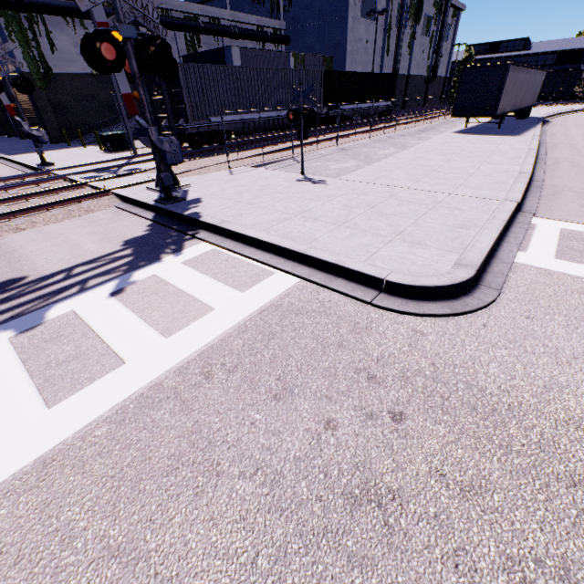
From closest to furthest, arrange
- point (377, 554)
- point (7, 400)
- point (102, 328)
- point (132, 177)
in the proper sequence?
point (377, 554)
point (7, 400)
point (102, 328)
point (132, 177)

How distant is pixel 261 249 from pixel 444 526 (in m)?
5.07

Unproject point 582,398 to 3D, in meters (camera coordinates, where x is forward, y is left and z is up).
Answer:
(3.00, -2.98, -1.09)

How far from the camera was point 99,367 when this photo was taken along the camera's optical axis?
3.63 m

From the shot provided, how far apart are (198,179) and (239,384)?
991 cm

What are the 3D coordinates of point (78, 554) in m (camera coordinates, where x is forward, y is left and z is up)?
(2.11, 1.55, -1.90)

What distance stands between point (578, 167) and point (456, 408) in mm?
13956

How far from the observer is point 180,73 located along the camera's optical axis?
14.6 m

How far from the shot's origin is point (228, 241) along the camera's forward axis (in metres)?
6.55

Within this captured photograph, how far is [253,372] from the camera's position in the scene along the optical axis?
11.3 ft

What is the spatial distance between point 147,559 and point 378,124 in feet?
103

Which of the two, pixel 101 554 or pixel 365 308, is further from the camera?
pixel 365 308

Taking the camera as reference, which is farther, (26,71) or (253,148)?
(26,71)

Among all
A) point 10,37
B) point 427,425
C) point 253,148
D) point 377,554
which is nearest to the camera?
point 377,554

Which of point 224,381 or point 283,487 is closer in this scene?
point 283,487

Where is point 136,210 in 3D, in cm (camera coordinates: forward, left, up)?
(878, 468, 246)

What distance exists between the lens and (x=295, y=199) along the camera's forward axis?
8.39 metres

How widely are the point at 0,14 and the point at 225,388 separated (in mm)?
33122

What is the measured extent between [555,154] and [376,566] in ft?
60.5

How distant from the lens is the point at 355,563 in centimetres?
201

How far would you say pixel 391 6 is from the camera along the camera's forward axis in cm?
3809

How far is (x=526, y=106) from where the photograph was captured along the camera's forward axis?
2503cm

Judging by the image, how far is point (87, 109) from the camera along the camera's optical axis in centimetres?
2608
